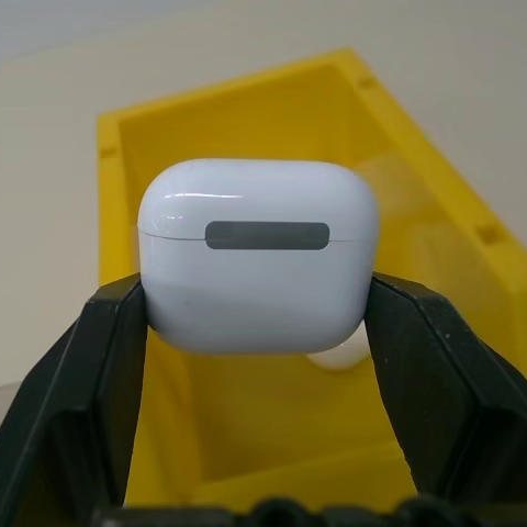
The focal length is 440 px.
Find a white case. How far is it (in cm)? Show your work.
Location: (257, 251)
Opposite edges: (139, 256), (374, 256)
Size in the image = 374 − 139 = 235 px
Real size ≈ 4.8 cm
Distance = focal length × real size ÷ size in the image = 440 × 4.8 ÷ 235 = 9.0 cm
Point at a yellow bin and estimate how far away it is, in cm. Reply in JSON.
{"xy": [478, 275], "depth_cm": 11.4}
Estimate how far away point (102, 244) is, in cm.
14.5
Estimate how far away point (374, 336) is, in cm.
9.1
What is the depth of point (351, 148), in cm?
17.8
